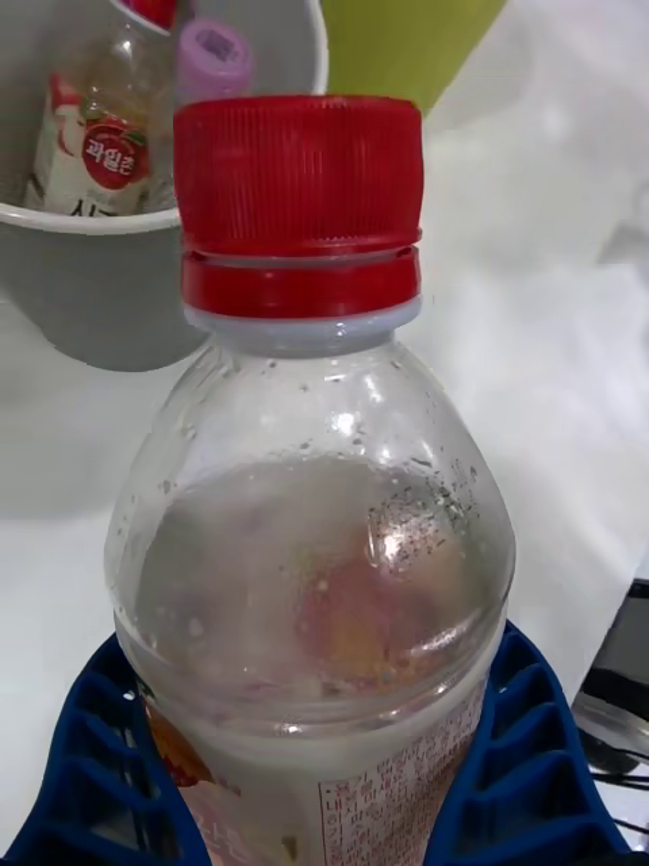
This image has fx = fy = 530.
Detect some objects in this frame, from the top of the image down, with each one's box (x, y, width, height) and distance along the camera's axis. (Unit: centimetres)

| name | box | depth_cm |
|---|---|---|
| green container | [322, 0, 184, 114] | 37.9 |
| gray bucket | [0, 0, 327, 371] | 25.5 |

